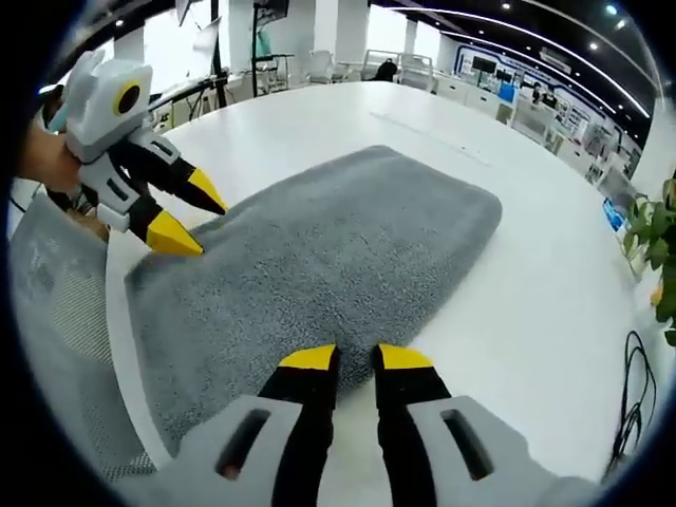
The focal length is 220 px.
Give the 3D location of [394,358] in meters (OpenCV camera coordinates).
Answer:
(0.021, 0.053, 0.095)

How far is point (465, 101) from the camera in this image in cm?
188.7

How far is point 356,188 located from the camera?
22.4 cm

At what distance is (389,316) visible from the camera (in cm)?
13.5

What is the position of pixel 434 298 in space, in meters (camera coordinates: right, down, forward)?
(0.060, 0.036, 0.147)

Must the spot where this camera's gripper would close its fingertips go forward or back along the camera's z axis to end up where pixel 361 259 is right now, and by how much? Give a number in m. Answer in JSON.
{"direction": "forward", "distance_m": 0.035}

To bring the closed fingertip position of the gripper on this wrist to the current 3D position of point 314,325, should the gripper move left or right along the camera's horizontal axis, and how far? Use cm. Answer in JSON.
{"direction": "left", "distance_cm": 3.3}

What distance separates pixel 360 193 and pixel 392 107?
1.539ft

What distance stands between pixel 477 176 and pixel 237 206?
0.337 meters

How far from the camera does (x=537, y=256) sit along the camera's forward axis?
0.197 metres

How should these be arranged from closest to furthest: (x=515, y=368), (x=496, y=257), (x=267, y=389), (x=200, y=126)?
1. (x=267, y=389)
2. (x=515, y=368)
3. (x=496, y=257)
4. (x=200, y=126)

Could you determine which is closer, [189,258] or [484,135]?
[189,258]

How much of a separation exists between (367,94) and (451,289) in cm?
72.6

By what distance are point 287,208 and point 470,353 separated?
0.650ft

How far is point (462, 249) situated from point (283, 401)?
0.171 metres

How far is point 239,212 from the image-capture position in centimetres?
20.2

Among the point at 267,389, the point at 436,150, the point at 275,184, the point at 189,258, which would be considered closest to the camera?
the point at 267,389

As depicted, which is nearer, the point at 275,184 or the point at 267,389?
the point at 267,389

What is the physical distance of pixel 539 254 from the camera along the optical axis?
0.200 m

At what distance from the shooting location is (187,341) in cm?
11.7

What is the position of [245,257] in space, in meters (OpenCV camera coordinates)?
(-0.082, 0.008, 0.164)

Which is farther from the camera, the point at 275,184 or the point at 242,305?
the point at 275,184

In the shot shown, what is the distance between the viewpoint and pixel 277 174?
0.868ft

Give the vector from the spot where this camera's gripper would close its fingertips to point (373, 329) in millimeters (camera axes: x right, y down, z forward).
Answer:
(3, -5, 2)

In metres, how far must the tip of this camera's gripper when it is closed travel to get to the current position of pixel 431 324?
0.052

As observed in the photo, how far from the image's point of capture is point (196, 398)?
93 millimetres

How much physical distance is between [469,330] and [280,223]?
0.588 ft
